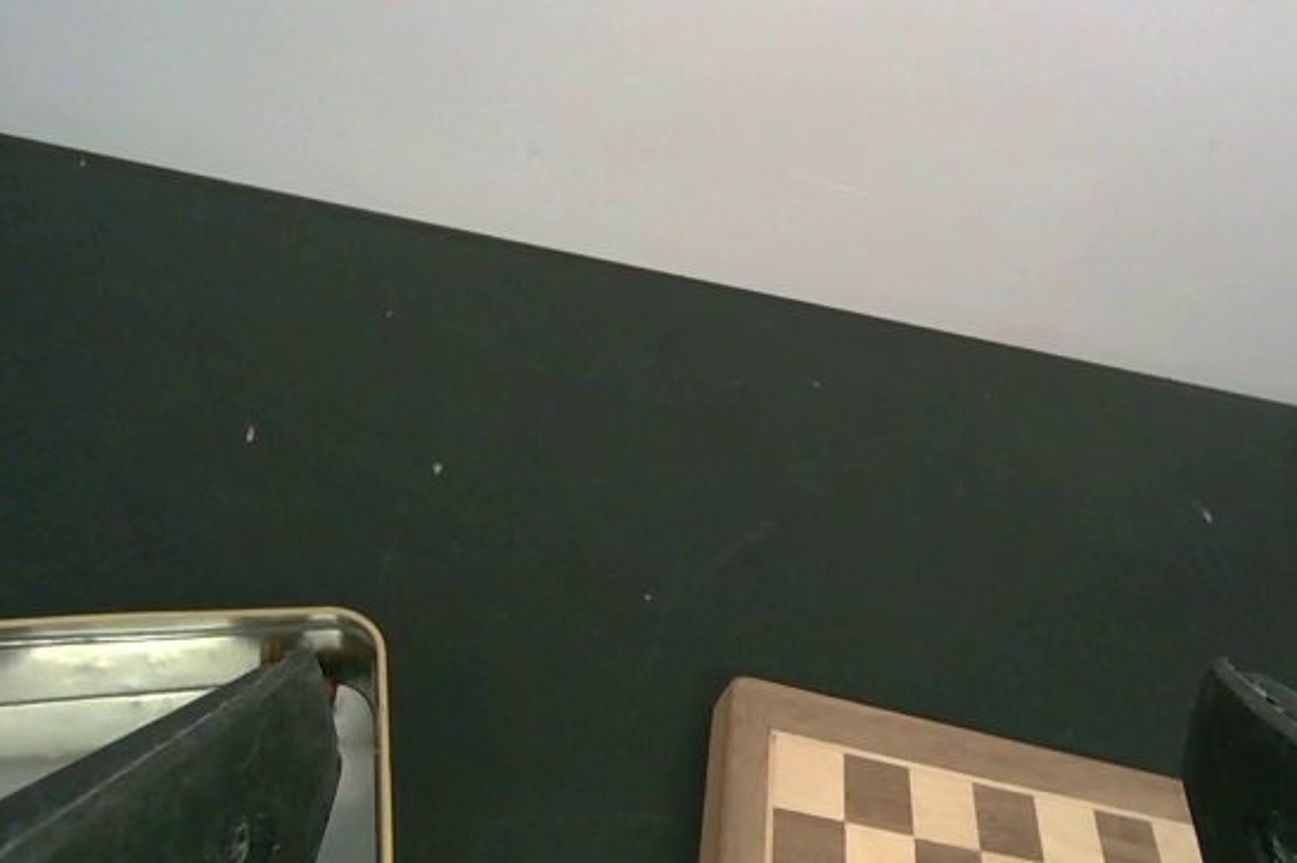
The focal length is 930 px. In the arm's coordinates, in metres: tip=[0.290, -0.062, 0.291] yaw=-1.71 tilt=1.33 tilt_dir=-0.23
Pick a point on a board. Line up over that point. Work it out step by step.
Board: at (866, 833)
Where the gripper would land: below the image
Offset right in the image ≈ 0.136 m
Offset up in the image ≈ 0.119 m
Image right, in the arm's axes = (cos(yaw), sin(yaw)) = (cos(-1.71), sin(-1.71)) = (-0.139, -0.990)
Image up, in the arm's axes = (-sin(yaw), cos(yaw)) = (0.990, -0.139)
Move = offset right × image right + offset up × image up = 0.136 × (-0.139, -0.990) + 0.119 × (0.990, -0.139) = (0.099, -0.151) m
New position = tip + move = (0.290, -0.062) + (0.099, -0.151) = (0.389, -0.213) m
Length of the move = √(0.099² + (-0.151)²) = 0.181 m
Lined up before moving (within 0.02 m)? 0.181 ≥ 0.02, so no
